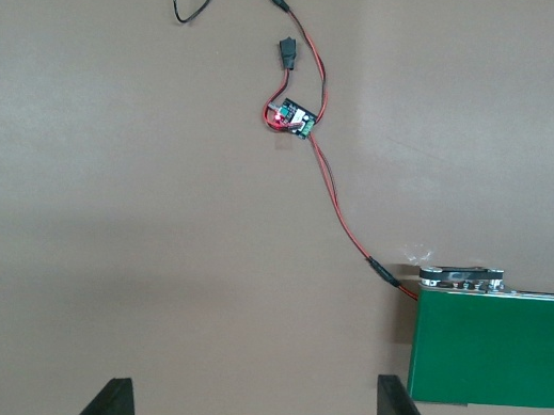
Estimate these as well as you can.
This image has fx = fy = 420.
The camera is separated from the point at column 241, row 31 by 552 millimeters.
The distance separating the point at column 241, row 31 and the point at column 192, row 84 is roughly 94 millimeters.
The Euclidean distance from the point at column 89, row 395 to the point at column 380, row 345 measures 432 millimeters.
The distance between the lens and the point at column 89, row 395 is 590 millimeters.
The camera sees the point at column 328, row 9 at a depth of 551 millimeters.
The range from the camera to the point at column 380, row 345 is 590 millimeters.
